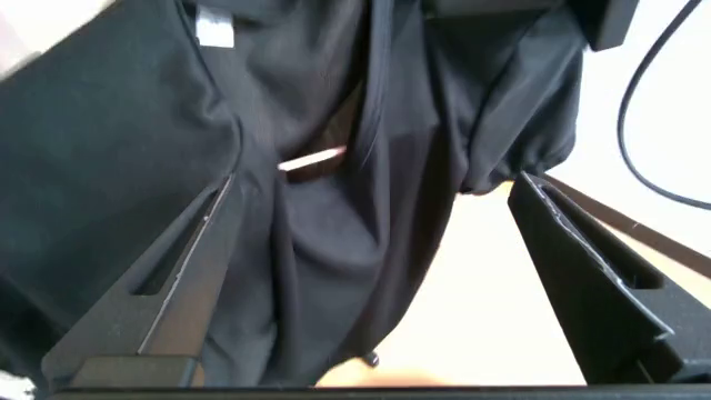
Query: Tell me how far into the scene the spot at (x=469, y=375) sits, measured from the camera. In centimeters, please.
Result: Approximately 108 centimeters
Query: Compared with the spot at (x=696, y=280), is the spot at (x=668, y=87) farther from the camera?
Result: No
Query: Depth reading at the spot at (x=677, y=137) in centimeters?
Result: Approximately 107 centimeters
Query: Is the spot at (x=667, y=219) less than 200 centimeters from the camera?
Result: Yes
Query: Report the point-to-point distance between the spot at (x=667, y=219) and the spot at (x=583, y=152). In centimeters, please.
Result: Approximately 34 centimeters
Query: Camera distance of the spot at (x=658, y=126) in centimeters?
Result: Approximately 109 centimeters
